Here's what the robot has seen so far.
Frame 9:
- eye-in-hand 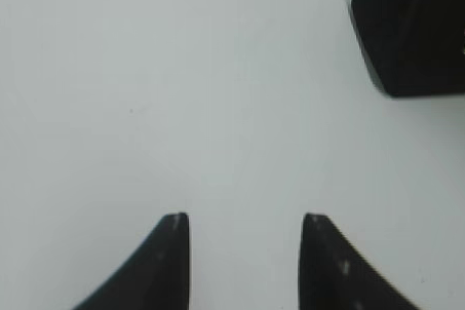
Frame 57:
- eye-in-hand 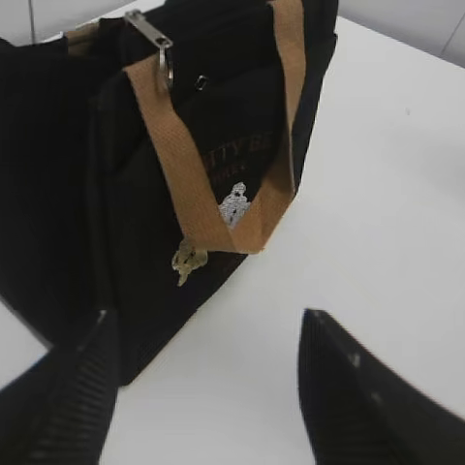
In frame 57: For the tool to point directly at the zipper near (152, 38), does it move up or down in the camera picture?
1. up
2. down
1. up

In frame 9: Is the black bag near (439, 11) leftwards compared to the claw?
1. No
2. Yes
1. No

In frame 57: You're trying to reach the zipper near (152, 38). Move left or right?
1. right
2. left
2. left

